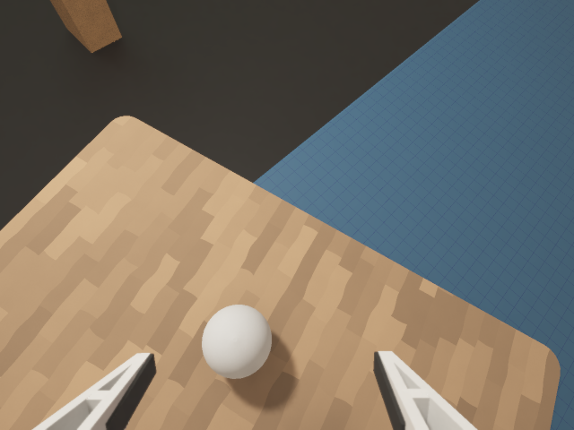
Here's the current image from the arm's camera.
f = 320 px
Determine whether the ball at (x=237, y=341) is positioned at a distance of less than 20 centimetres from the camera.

Yes.

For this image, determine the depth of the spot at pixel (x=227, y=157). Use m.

Approx. 1.244 metres.

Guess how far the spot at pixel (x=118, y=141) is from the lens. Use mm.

Approx. 251 millimetres.

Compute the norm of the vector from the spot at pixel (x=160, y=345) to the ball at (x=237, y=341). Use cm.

Approx. 6.3 centimetres.

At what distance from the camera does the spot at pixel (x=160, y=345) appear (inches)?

Approx. 7.9 inches.

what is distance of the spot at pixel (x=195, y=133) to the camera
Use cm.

Approx. 127.1 centimetres.

